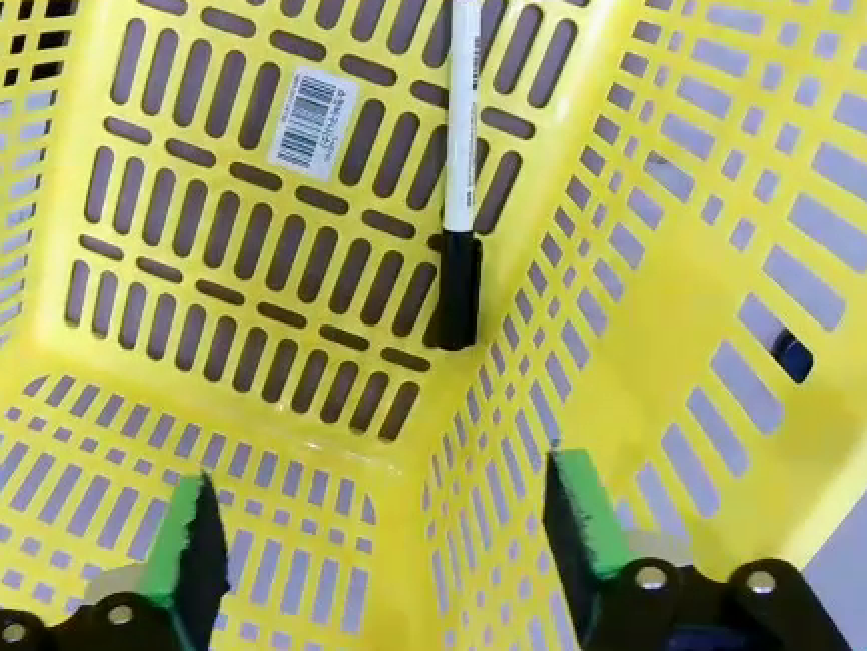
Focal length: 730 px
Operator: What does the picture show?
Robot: A robot gripper is over a yellow slotted plastic basket holding a white marker with a black cap.
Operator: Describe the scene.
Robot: The camera looks down into a yellow plastic basket with many slots and holes in its base and sides. A white marker with a black cap lies inside, near a white label with a barcode stuck to the base. Two black gripper fingers with green parts reach in from the bottom of the view.
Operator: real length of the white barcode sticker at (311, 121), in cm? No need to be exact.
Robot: 4 centimeters
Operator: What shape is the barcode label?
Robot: Rectangular
